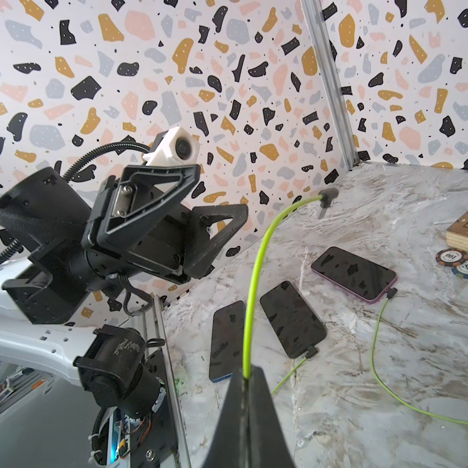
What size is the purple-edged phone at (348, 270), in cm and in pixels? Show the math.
Actual size ≈ 13.9 cm
Opposite edges: (320, 256), (386, 290)
Apparent size = sqrt((386 - 320)^2 + (290 - 256)^2) = 74 px
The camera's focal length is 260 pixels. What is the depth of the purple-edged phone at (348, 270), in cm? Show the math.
Distance = focal length * actual size / apparent size = 260 * 13.9 / 74 = 48.8 cm
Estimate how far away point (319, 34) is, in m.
0.705
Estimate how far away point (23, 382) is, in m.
0.692
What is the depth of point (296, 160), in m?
0.803
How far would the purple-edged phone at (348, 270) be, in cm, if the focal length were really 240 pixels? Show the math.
Distance = focal length * actual size / apparent size = 240 * 13.9 / 74 = 45.1 cm
